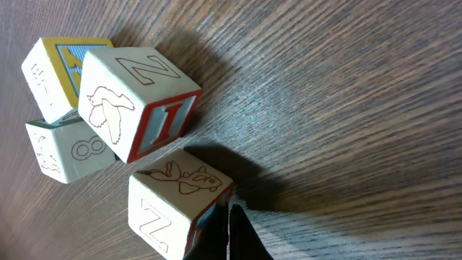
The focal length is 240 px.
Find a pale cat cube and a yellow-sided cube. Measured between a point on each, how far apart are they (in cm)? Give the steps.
Pale cat cube: pixel (178, 188), depth ~ 8.4 cm
Yellow-sided cube: pixel (52, 64), depth ~ 9.0 cm
Difference in the image plane ~ 6.9 cm
Depth difference = 9.0 - 8.4 = 0.6 cm
Distance = sqrt(difference in the image plane**2 + depth difference**2) = sqrt(6.9**2 + 0.6**2) = 6.9 cm
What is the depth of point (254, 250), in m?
0.059
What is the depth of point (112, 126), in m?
0.082
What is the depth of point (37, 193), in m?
0.253
